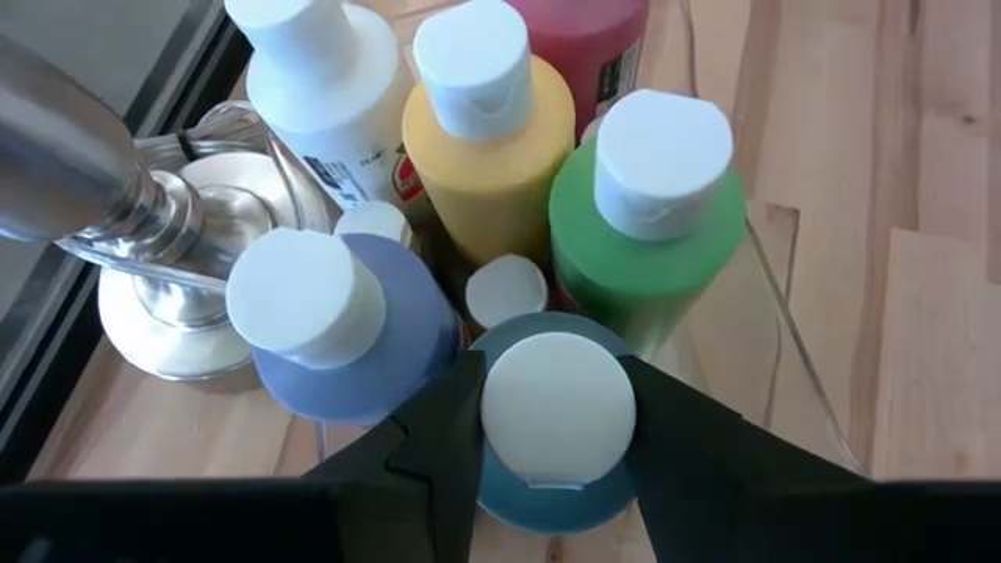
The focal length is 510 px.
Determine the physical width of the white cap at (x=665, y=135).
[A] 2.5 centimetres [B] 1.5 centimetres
[A] 2.5 centimetres
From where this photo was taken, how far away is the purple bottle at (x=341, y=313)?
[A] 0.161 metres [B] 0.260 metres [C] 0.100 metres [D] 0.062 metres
[C] 0.100 metres
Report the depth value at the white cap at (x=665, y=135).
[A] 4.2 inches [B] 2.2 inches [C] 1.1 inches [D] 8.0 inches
[A] 4.2 inches
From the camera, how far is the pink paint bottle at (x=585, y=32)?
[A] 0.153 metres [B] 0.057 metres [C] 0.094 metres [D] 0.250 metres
[A] 0.153 metres
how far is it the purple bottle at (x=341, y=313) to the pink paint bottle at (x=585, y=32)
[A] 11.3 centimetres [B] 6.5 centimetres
[A] 11.3 centimetres
